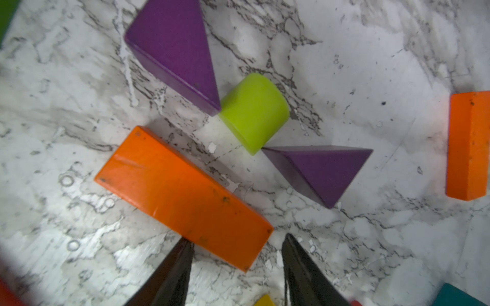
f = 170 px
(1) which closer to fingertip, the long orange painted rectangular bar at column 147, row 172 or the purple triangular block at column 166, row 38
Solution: Of the two candidates, the long orange painted rectangular bar at column 147, row 172 and the purple triangular block at column 166, row 38, the one nearest the TCP is the long orange painted rectangular bar.
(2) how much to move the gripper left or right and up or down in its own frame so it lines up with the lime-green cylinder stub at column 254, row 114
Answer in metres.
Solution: To center the lime-green cylinder stub at column 254, row 114 on the tool axis, the gripper moves 0.007 metres to the right and 0.064 metres up.
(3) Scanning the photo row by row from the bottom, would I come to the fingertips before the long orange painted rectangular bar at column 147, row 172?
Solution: Yes.
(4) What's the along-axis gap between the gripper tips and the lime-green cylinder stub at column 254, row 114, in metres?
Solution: The forward offset of the lime-green cylinder stub at column 254, row 114 from the gripper's fingertips along the approach axis is 0.023 metres.
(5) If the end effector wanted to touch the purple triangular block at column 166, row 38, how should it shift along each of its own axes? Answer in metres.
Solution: In the end effector's own frame, reaching the purple triangular block at column 166, row 38 takes a move of 0.028 metres to the left, 0.093 metres up and 0.010 metres forward.
